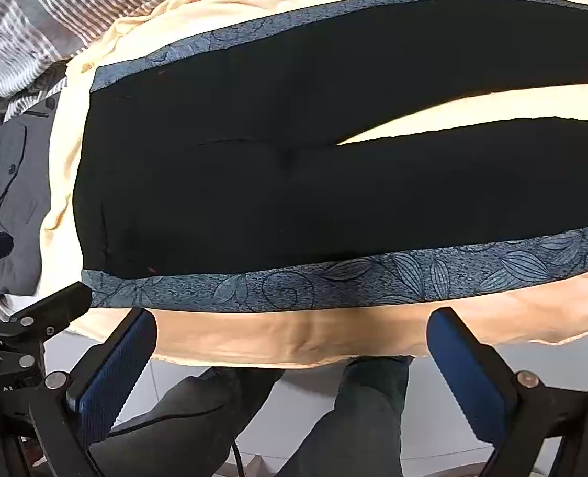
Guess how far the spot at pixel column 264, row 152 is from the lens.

~0.316 metres.

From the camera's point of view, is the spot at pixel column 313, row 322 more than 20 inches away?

Nope.

